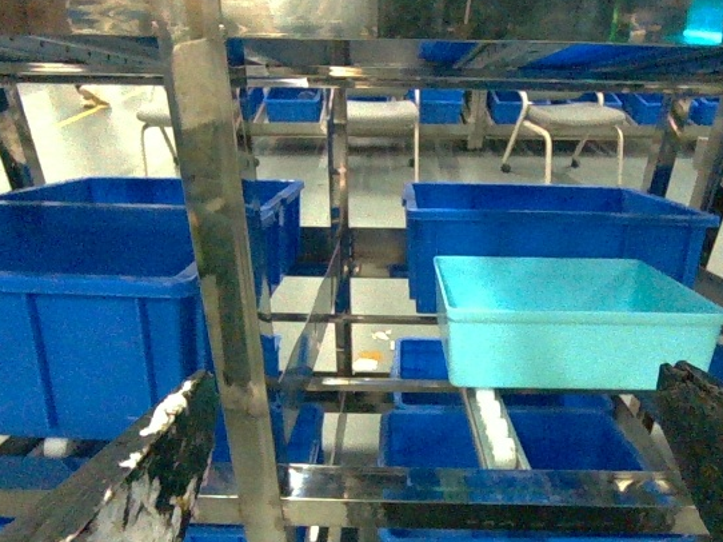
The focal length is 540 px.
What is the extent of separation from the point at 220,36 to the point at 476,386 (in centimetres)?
47.9

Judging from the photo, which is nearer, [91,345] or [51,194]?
[91,345]

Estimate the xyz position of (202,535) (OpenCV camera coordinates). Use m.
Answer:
(-0.214, 0.358, 0.743)

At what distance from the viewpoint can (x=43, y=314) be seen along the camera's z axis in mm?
491

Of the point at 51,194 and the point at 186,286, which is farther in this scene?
the point at 51,194

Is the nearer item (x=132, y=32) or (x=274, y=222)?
(x=132, y=32)

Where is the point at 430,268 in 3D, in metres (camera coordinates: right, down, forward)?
(0.109, -0.004, 0.846)

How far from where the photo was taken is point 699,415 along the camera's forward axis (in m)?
0.087

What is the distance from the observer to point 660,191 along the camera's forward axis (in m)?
1.064

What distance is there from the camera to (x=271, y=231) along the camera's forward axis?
0.871m

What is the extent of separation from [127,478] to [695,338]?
66.5 centimetres

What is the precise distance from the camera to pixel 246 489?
18.36 inches

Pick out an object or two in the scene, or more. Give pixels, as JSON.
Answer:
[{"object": "turquoise bin", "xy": [570, 326]}]

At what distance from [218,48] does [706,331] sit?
0.586 meters

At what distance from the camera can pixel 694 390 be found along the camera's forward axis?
0.288ft

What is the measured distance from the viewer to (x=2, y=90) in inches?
40.44

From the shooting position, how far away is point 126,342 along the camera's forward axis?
49.1cm

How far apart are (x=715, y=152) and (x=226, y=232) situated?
3.316 ft
